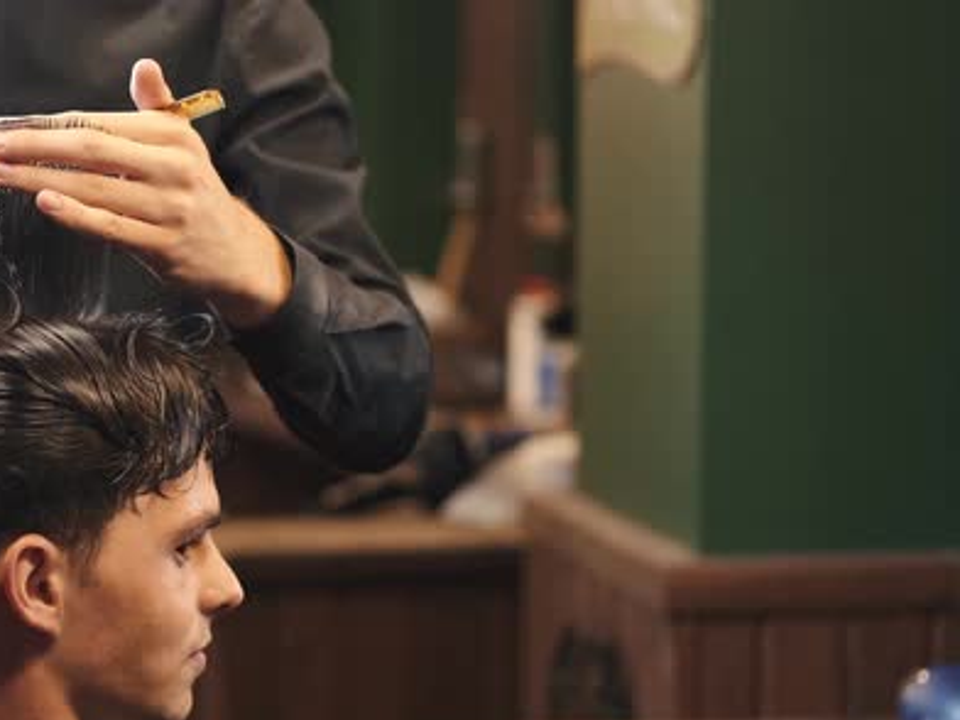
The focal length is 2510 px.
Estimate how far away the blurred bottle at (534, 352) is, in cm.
528.5
